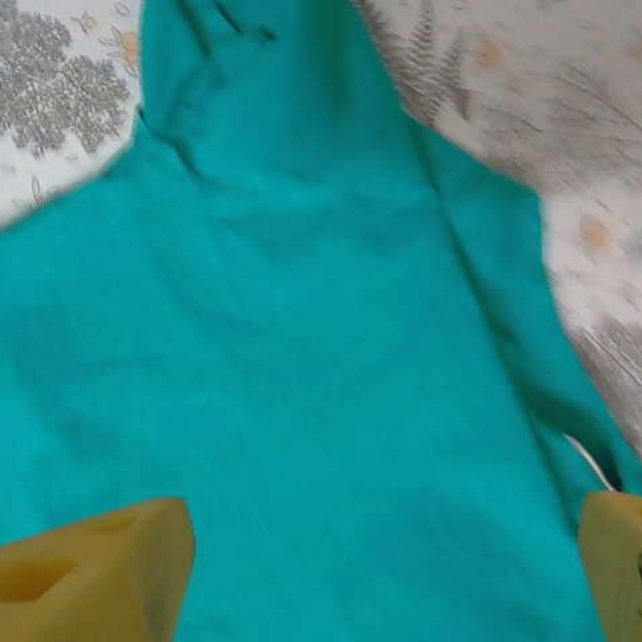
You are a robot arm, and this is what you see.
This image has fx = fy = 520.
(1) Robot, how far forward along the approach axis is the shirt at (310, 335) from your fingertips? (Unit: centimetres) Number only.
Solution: 15.9
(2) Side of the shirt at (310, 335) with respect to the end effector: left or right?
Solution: left
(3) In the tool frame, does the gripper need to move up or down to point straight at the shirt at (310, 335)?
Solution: down
